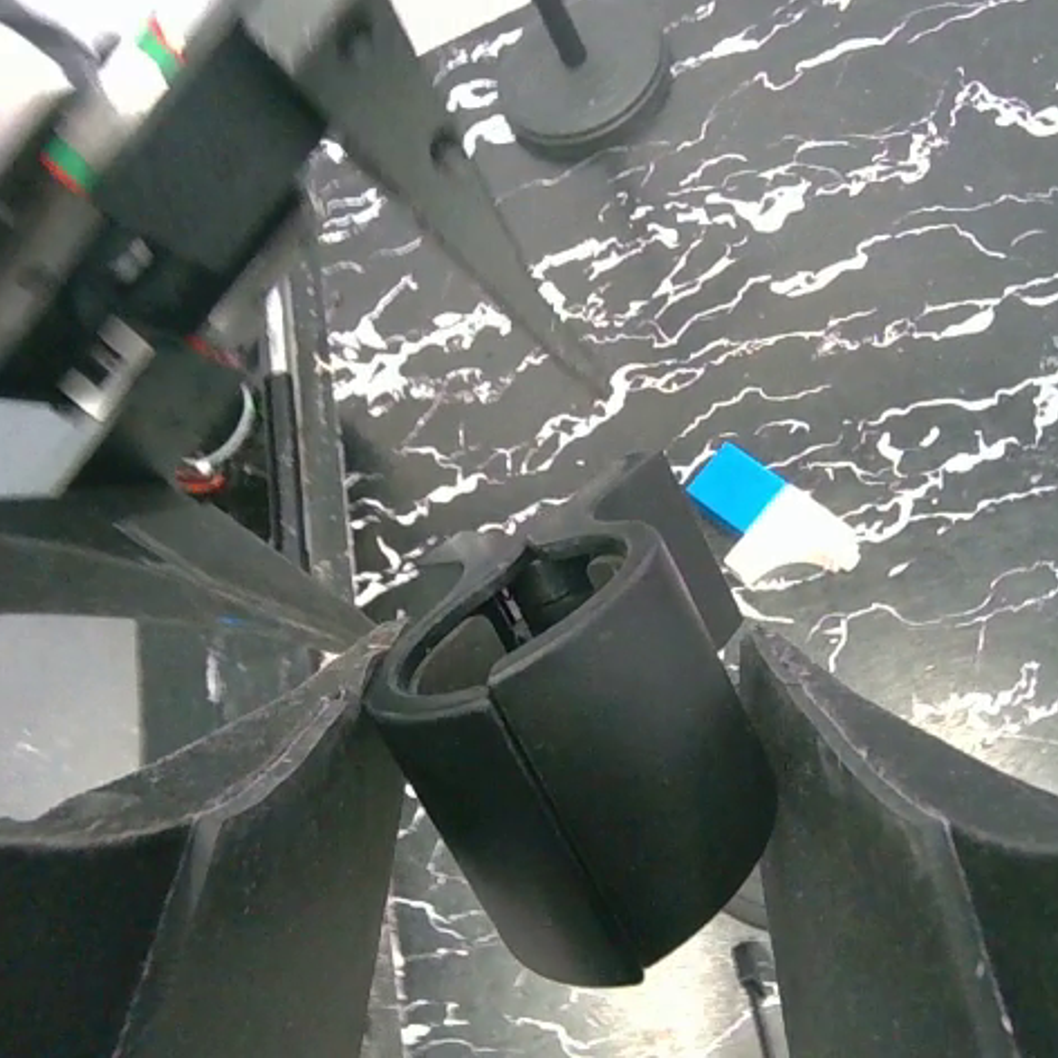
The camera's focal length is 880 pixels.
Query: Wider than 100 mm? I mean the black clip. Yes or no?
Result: no
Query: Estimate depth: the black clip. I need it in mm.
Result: 104 mm
